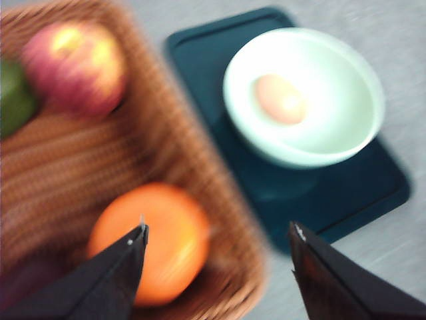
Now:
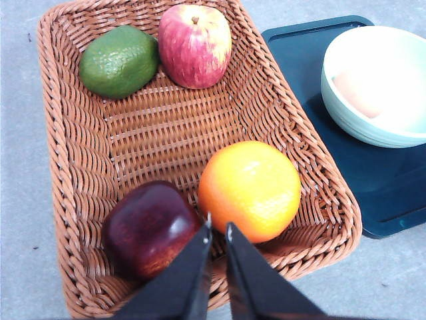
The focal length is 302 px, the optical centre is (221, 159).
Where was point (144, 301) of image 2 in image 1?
on the gripper
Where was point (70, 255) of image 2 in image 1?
out of view
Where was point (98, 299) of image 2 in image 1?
out of view
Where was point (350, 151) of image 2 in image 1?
[266, 166]
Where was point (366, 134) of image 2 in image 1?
[276, 155]
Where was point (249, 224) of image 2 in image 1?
[147, 292]
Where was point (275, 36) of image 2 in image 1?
[182, 40]
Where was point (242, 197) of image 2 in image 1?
hidden
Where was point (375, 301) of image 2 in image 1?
out of view
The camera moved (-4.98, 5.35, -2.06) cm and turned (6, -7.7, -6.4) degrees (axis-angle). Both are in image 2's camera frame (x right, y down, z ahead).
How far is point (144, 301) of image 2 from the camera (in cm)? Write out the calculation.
Match in image 1: it moves with the camera, so can't triangulate
Depth by eye ≈ 7.4 cm
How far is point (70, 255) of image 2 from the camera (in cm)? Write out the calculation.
Match in image 1: out of view, so can't triangulate
Depth by eye ≈ 18.4 cm
